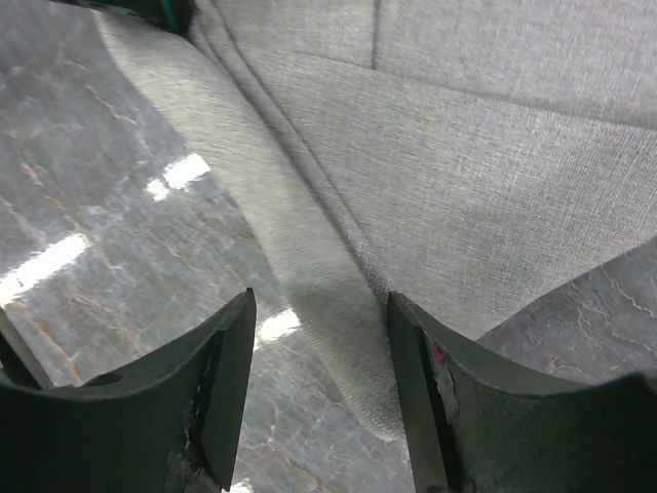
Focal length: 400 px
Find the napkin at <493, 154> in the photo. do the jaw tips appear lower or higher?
lower
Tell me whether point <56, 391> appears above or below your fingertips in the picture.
below
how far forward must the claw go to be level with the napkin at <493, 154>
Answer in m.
0.064
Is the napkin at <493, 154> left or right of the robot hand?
right
